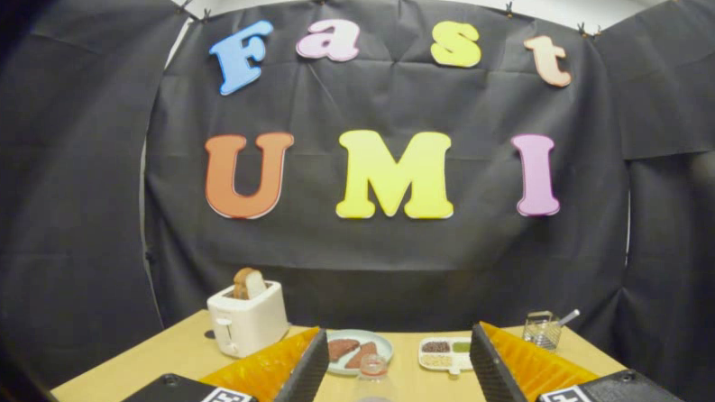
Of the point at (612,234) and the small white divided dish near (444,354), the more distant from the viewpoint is the point at (612,234).
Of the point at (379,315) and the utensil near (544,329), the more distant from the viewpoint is the point at (379,315).
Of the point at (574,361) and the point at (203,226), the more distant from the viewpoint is the point at (203,226).
